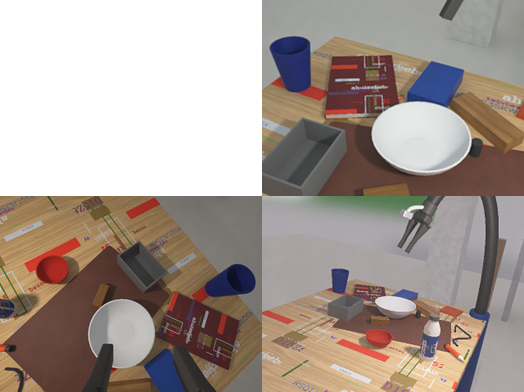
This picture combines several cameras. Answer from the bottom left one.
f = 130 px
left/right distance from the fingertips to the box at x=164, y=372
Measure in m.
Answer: right by 0.071 m
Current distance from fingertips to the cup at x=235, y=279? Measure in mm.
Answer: roughly 410 mm
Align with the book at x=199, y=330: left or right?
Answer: right
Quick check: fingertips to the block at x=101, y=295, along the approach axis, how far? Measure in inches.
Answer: roughly 10.0 in
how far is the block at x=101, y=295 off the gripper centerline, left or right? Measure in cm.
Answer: left by 9.9 cm
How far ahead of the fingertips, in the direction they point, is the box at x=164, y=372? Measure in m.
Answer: roughly 0.181 m
